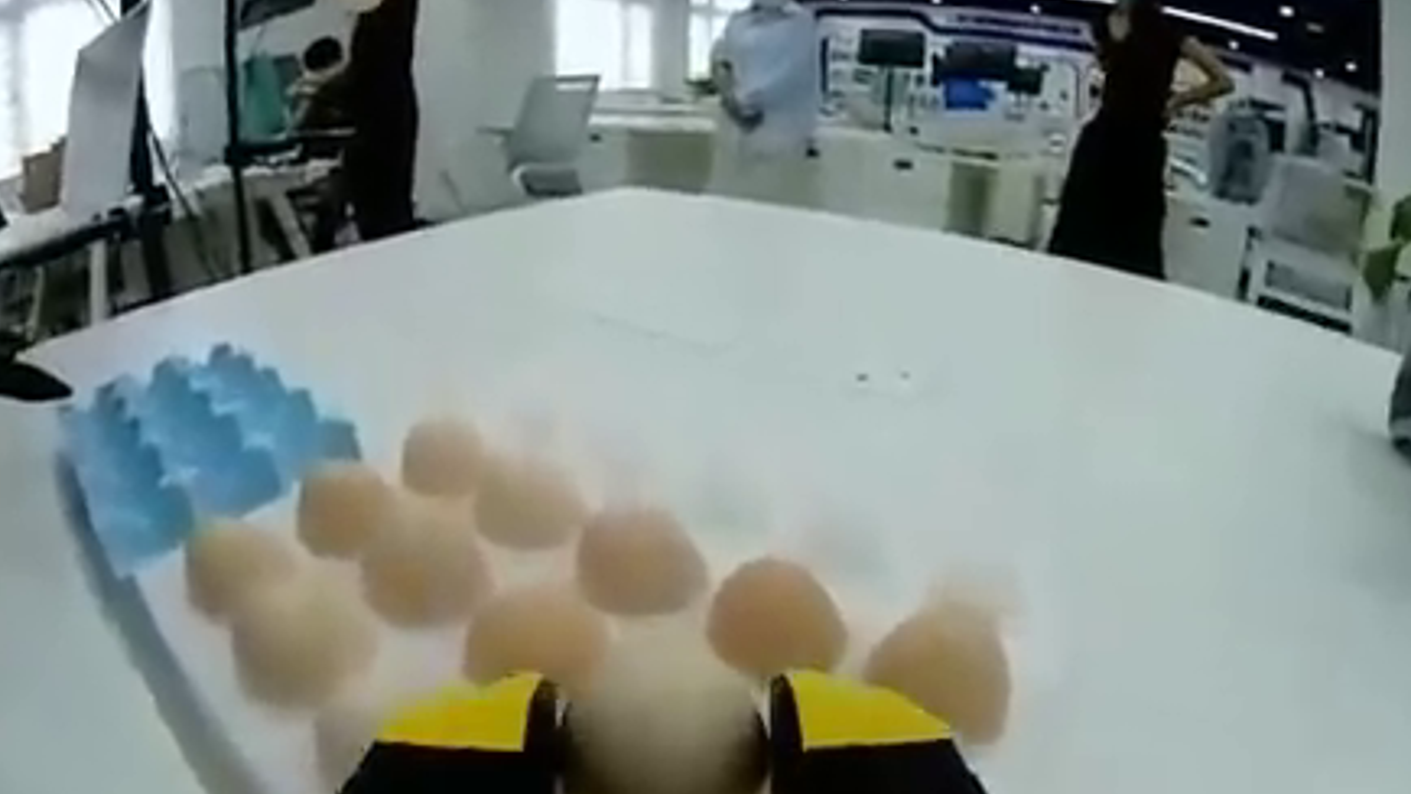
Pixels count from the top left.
In this wrist-camera shot, is the blue egg tray at (212, 434) to the right or the left of the pale tan egg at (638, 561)? left
Does the pale tan egg measure less than 6 cm in width? Return a boolean. true
quick one: in the image, would the blue egg tray at (212, 434) go down or up to get to the pale tan egg? down
